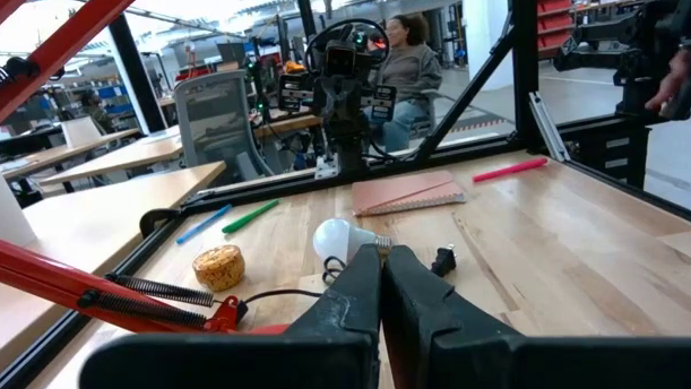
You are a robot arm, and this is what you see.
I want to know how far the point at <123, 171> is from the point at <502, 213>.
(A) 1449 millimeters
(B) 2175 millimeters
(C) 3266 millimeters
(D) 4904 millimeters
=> B
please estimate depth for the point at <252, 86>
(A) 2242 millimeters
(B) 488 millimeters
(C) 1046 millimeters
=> A
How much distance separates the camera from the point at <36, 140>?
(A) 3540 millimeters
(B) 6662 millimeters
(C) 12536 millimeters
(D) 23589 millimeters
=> A
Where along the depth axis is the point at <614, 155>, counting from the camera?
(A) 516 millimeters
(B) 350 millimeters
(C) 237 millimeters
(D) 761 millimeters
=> D
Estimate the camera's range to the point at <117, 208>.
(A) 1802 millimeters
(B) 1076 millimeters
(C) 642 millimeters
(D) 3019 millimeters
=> B
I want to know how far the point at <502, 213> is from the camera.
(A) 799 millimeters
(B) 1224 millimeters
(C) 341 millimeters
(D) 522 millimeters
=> D
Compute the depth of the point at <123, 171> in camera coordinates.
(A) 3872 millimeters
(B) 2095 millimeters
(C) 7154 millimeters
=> B
